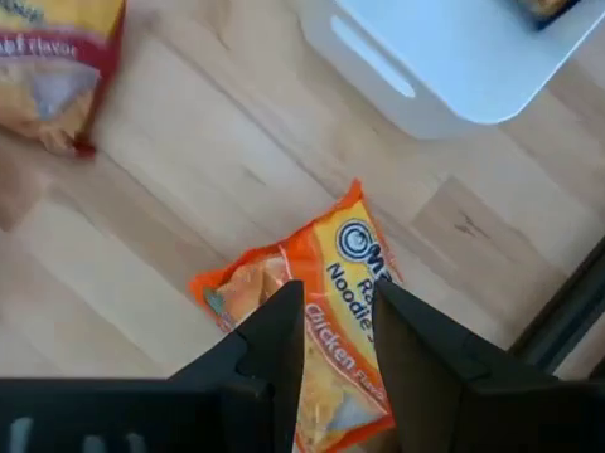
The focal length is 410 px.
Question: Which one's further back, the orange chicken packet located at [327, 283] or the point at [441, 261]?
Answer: The point at [441, 261] lies farther out.

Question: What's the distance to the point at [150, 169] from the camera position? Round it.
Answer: Roughly 25 centimetres from the viewpoint.

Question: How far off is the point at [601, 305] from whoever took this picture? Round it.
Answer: 24 centimetres from the camera.

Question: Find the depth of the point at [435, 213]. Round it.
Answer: Its depth is about 25 centimetres.

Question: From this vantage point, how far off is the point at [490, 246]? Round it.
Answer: 25 centimetres or so.

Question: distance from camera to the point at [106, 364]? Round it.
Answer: Its depth is about 24 centimetres.

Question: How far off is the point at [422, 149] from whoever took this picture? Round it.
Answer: 26 centimetres, roughly.

